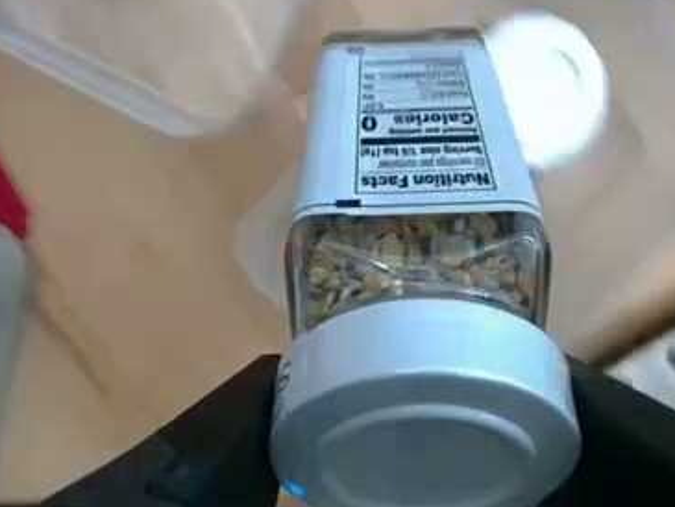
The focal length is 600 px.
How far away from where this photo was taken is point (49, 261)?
28.7 centimetres

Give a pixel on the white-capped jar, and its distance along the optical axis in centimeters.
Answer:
[413,245], 9.3 centimeters

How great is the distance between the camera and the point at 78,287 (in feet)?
0.95

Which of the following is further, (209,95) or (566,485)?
(209,95)

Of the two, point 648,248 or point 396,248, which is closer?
point 396,248

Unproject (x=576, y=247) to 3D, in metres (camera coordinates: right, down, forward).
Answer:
(0.119, -0.003, 0.295)

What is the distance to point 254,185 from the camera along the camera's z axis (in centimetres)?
28.6

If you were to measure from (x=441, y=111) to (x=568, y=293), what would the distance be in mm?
208

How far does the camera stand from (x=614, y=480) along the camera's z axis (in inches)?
3.13

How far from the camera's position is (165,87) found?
0.28 metres

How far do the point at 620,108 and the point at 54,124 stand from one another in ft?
0.87

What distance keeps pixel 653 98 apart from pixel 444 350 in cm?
26.8

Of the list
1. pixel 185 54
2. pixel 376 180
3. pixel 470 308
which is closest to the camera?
pixel 470 308

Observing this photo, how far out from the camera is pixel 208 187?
11.25 inches

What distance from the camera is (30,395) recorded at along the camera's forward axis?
29.5 centimetres

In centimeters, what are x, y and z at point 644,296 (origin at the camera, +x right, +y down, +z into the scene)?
(15.7, 2.2, 29.9)

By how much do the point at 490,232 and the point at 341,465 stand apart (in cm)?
4.2

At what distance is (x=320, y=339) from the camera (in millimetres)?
84
